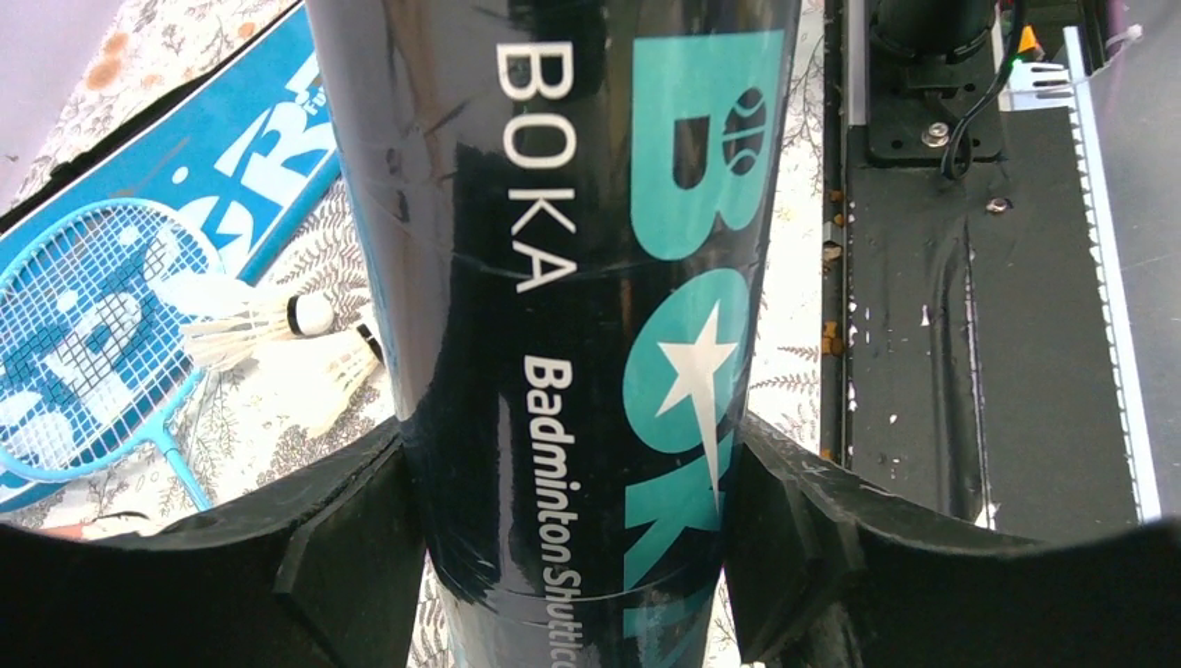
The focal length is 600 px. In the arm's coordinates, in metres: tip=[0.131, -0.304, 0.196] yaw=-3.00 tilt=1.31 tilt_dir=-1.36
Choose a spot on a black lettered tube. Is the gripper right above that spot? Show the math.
Black lettered tube: pixel (559, 128)
Where the gripper would land: (584, 415)
Error right in the image ≈ 0.021 m (as if seen from straight overhead; perspective puts the point's pixel left of the landing spot)
Error up in the image ≈ 0.002 m
Image right, in the arm's axes = (cos(yaw), sin(yaw)) = (cos(-3.00), sin(-3.00)) = (-0.990, -0.141)
Image up, in the arm's axes = (-sin(yaw), cos(yaw)) = (0.141, -0.990)
Move = error right × image right + error up × image up = 0.021 × (-0.990, -0.141) + 0.002 × (0.141, -0.990) = (-0.021, -0.005) m
Target = tip + move = (0.131, -0.304) + (-0.021, -0.005) = (0.110, -0.309) m
Distance to move = √((-0.021)² + (-0.005)²) = 0.022 m
Lined up (within 0.02 m)? 0.022 ≥ 0.02, so no
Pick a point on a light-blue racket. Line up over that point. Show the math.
Light-blue racket: pixel (100, 379)
Where the gripper would land: (584, 415)
Error right in the image ≈ -0.391 m
Error up in the image ≈ 0.102 m
Image right, in the arm's axes = (cos(yaw), sin(yaw)) = (cos(-3.00), sin(-3.00)) = (-0.990, -0.141)
Image up, in the arm's axes = (-sin(yaw), cos(yaw)) = (0.141, -0.990)
Move = error right × image right + error up × image up = -0.391 × (-0.990, -0.141) + 0.102 × (0.141, -0.990) = (0.401, -0.046) m
Target = tip + move = (0.131, -0.304) + (0.401, -0.046) = (0.532, -0.350) m
Distance to move = √(0.401² + (-0.046)²) = 0.404 m
Already lined up (within 0.02 m)? 0.404 ≥ 0.02, so no
